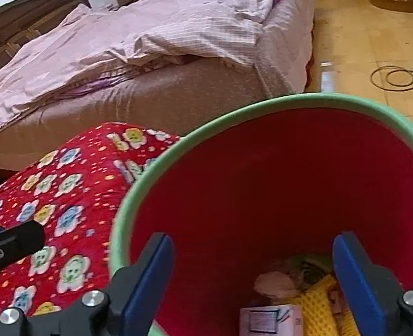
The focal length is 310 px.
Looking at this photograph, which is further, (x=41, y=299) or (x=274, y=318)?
(x=274, y=318)

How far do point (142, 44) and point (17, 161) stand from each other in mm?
1059

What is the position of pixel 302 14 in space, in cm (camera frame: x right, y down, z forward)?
(43.7, -72.8, 129.5)

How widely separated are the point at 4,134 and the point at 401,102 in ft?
6.002

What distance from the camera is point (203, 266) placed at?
1.048 feet

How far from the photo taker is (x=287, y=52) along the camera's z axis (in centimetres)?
91.2

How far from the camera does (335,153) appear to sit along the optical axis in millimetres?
272

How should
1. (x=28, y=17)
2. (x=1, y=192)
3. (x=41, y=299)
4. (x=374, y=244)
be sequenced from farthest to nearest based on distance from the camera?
(x=28, y=17)
(x=1, y=192)
(x=374, y=244)
(x=41, y=299)

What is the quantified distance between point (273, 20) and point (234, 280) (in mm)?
834

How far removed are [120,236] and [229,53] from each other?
613mm

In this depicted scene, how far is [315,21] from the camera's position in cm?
200.0

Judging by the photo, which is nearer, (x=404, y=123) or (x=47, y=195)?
(x=404, y=123)

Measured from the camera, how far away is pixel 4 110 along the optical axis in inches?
53.06

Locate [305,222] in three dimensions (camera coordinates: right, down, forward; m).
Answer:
(0.119, 0.067, 0.357)

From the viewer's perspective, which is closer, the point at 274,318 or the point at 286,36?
the point at 274,318

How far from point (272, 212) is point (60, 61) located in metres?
1.579

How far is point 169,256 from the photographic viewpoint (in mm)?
111

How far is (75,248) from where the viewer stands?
0.262m

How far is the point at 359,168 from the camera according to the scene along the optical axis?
261 millimetres

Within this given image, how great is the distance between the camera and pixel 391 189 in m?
0.233

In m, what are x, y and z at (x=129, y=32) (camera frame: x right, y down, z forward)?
(-0.357, -0.590, 1.255)

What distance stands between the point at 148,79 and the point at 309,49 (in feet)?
2.938

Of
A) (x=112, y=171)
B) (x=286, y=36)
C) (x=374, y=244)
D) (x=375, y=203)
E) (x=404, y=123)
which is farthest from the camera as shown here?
(x=286, y=36)
